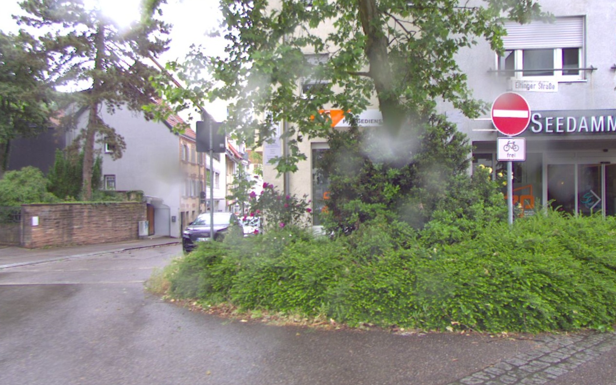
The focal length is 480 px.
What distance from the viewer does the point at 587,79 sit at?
12053 mm

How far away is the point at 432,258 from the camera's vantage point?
589 centimetres

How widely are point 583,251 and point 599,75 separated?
25.4 ft

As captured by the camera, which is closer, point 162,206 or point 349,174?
point 349,174

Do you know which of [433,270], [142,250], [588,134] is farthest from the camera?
[142,250]

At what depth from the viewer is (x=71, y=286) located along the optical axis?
9.51m

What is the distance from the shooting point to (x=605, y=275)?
19.7ft

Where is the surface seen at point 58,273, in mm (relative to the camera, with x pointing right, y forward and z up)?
(-6161, 11730, -1930)

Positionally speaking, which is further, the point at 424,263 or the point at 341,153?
the point at 341,153

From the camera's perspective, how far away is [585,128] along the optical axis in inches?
465

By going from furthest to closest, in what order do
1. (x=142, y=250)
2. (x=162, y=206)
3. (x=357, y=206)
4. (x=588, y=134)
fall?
(x=162, y=206), (x=142, y=250), (x=588, y=134), (x=357, y=206)

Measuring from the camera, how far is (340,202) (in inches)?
305

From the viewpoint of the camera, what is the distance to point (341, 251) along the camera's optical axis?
22.3ft

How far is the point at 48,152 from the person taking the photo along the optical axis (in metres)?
32.6

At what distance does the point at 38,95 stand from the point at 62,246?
27.8 feet

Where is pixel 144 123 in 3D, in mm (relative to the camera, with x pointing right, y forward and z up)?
(-11308, 32941, 4567)

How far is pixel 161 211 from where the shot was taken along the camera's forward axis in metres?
33.0

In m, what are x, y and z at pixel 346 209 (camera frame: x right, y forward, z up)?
(0.61, 7.71, -0.27)

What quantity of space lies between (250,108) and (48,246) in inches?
617

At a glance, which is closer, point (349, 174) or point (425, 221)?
point (425, 221)

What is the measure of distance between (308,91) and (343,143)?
98cm

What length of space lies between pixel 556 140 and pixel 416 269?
10.4 m

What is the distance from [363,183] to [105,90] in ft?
66.9
